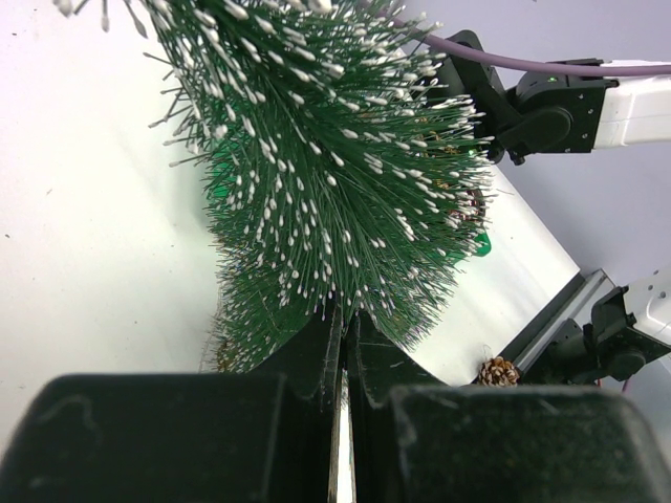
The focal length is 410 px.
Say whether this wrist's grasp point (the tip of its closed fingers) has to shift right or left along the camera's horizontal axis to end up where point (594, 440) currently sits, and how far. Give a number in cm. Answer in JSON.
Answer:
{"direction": "right", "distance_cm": 1.8}

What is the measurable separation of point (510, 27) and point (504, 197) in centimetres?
32.3

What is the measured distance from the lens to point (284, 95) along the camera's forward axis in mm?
113

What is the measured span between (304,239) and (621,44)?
78.4 centimetres

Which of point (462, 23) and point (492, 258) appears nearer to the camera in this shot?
point (492, 258)

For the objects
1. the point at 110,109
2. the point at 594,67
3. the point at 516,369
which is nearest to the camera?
the point at 594,67

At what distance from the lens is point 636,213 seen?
2.362ft

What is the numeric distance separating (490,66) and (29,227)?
1.392 ft

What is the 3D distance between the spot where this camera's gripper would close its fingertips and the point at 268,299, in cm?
2.9

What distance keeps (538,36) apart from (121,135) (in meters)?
0.724

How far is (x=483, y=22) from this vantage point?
0.801 metres

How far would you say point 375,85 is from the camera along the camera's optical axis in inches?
4.71

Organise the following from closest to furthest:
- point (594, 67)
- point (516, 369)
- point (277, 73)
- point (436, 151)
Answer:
point (277, 73) → point (436, 151) → point (594, 67) → point (516, 369)

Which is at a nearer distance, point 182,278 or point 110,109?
point 182,278

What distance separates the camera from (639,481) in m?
0.028

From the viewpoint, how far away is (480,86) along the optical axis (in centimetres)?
34.7

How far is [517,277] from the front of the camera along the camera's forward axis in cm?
66.3

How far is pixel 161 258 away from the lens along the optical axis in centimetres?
39.6

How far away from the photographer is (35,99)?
0.419 m

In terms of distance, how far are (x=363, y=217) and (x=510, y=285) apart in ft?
1.881

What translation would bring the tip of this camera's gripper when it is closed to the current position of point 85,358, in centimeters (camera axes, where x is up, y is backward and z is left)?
(-6.6, -17.4, 20.5)

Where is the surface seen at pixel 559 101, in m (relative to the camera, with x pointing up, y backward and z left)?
(0.121, -0.325, -0.175)

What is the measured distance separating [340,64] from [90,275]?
336mm

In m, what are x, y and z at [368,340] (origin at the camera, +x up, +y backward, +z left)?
(-0.021, -0.097, -0.007)

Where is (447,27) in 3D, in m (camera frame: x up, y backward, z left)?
(0.473, -0.855, -0.224)

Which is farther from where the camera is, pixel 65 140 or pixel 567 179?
pixel 567 179

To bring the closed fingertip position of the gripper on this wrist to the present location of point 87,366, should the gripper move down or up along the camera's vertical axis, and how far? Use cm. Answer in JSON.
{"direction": "down", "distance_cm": 7.1}
